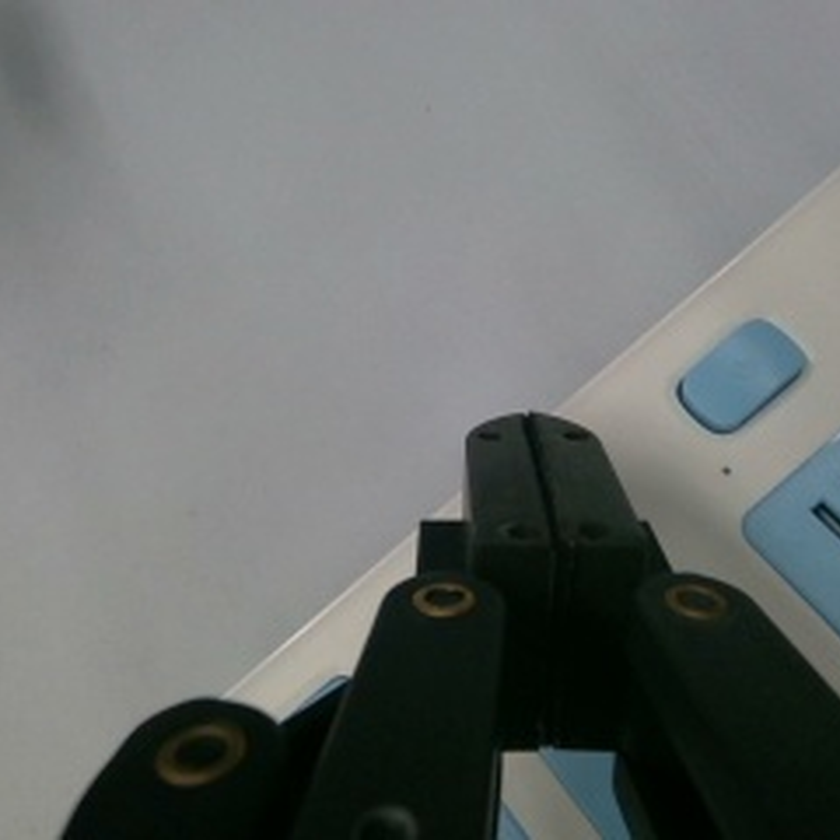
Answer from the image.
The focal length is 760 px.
**Question:** Roughly where is the blue switch relative to the camera, in metres? Use x right, y down, z forward for the axes and give x, y, z.
**Answer:** (0.047, -0.009, 0.115)

